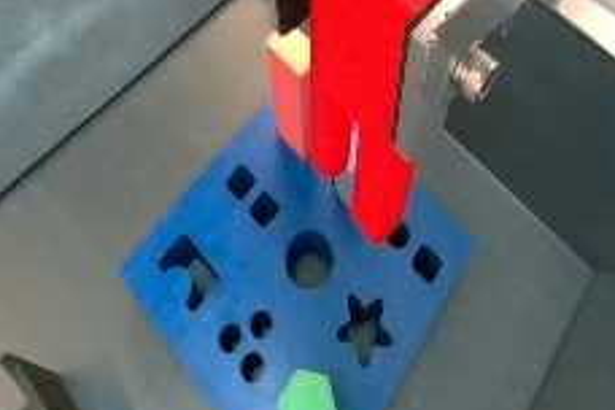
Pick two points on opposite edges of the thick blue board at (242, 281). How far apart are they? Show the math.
True size ≈ 23.8 cm
Opposite edges: (153, 232), (403, 371)
Size in the image = √((403 − 153)² + (371 − 232)²) = 286 px
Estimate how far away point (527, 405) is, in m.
0.379
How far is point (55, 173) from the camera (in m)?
0.457
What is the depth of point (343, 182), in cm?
37.3
